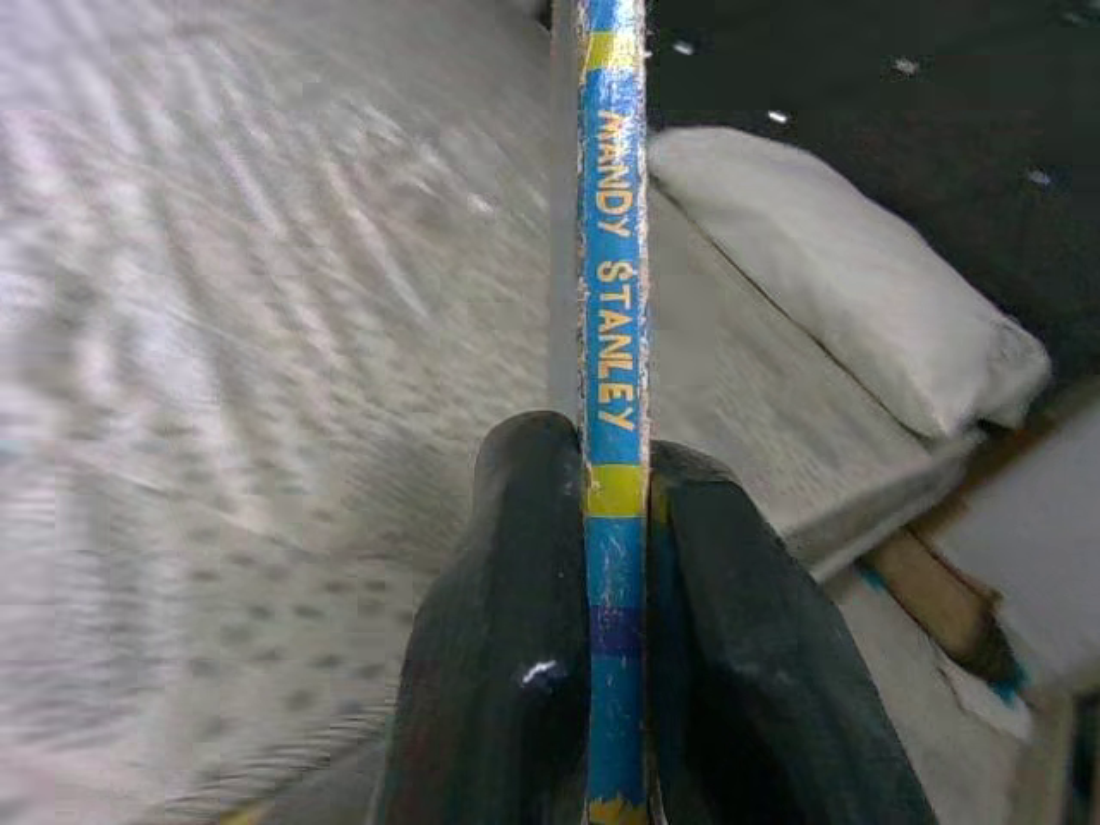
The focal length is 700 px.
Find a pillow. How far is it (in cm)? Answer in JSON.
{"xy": [843, 265], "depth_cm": 95.2}
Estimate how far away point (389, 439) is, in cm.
35.8
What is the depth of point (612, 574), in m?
0.075
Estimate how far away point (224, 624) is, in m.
0.243
